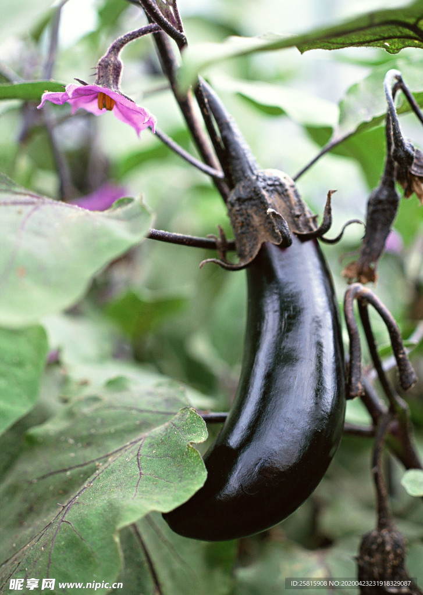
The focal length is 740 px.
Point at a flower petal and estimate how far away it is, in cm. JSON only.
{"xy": [92, 104], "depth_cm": 34.6}
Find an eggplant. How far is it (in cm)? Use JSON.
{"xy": [274, 384], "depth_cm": 30.8}
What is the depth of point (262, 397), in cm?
30.8
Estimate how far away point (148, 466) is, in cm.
30.5
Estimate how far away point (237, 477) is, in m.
0.30
